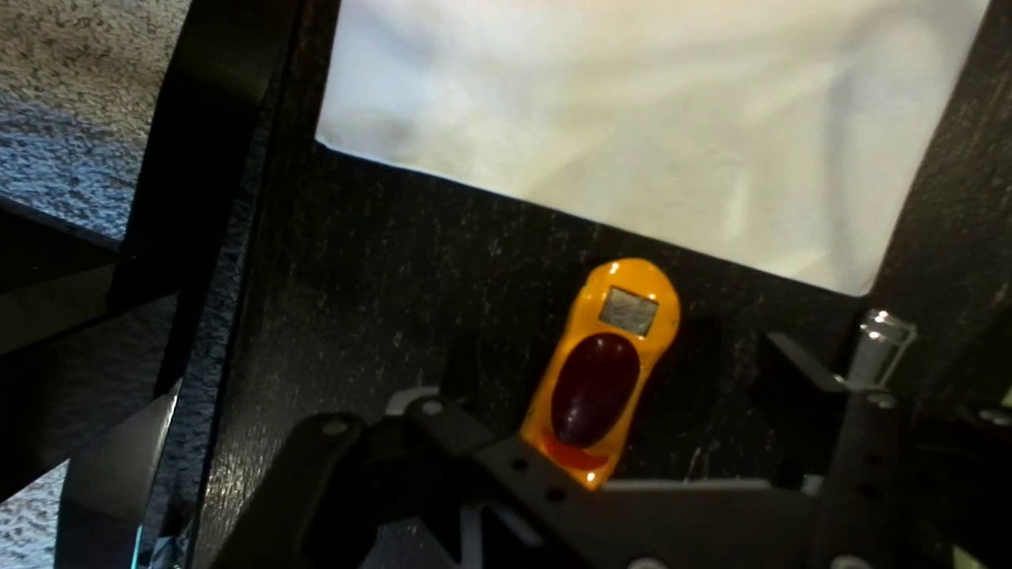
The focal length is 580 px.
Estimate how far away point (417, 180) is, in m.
0.165
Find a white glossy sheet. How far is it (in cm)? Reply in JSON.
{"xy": [632, 118], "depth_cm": 16.1}
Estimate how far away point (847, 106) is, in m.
0.161
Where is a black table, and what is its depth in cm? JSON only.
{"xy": [379, 277], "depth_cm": 17.2}
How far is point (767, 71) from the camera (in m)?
0.159
